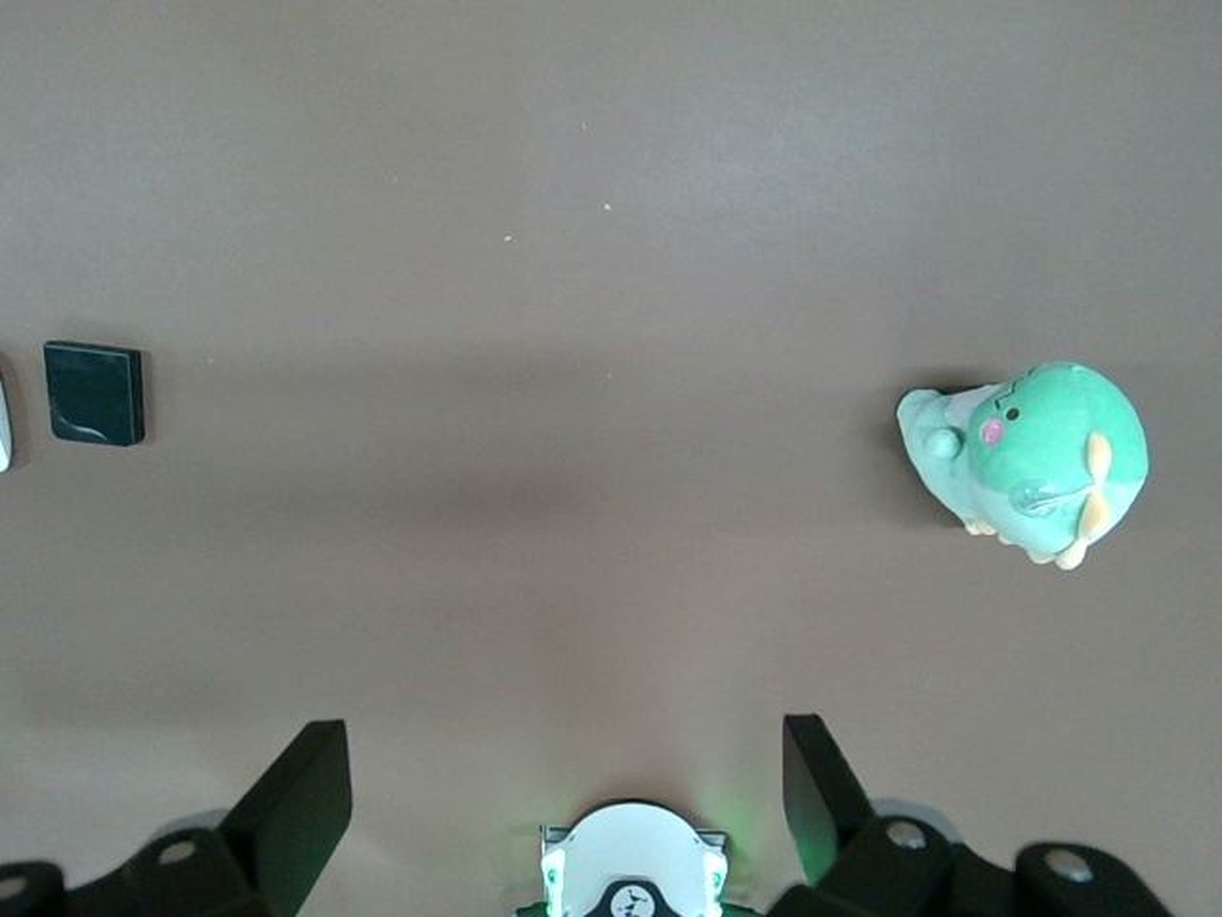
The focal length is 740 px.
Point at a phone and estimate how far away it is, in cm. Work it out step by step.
Location: (94, 396)
Endpoints: (94, 346), (94, 444)
Span in pixels = 444 − 346 = 98 px
Physical span ≈ 8.4 cm
Distance from the camera = focal length × physical span ÷ span in pixels = 740 × 8.4 ÷ 98 = 63.4 cm
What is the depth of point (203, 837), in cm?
10.8
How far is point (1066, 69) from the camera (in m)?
0.54
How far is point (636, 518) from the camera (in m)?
0.65
